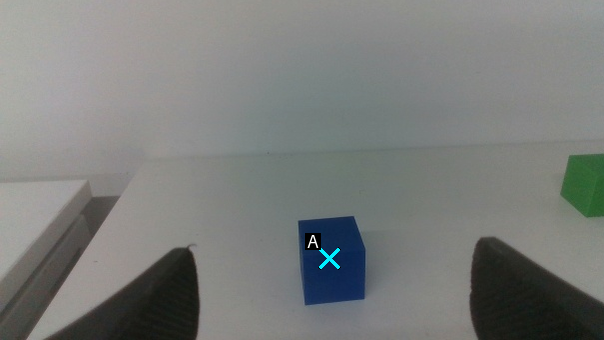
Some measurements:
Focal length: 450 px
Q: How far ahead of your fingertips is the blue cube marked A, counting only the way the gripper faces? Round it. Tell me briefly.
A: 20 cm forward.
